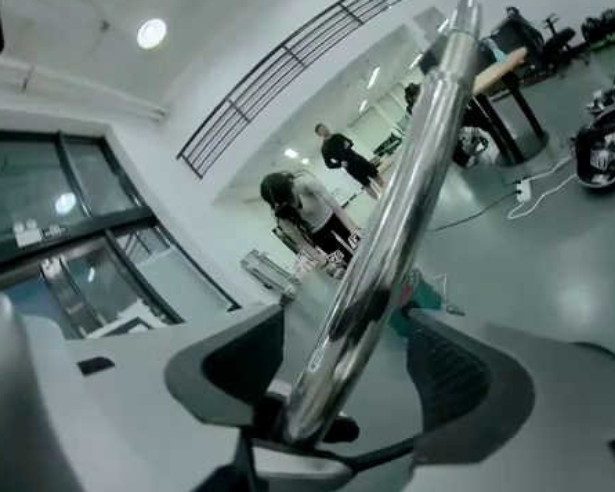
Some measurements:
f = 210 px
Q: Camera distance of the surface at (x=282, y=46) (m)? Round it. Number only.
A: 3.0
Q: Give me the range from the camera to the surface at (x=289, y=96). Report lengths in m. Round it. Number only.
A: 3.2
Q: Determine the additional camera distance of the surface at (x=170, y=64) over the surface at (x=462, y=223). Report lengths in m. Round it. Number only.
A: 1.6
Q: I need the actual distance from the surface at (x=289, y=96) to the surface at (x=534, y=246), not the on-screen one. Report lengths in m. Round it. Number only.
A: 4.1
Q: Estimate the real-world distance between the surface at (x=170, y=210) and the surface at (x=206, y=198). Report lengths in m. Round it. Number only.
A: 1.1
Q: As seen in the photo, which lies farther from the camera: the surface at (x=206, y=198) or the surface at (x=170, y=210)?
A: surface at (x=206, y=198)
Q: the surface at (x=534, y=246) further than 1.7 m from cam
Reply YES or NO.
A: NO
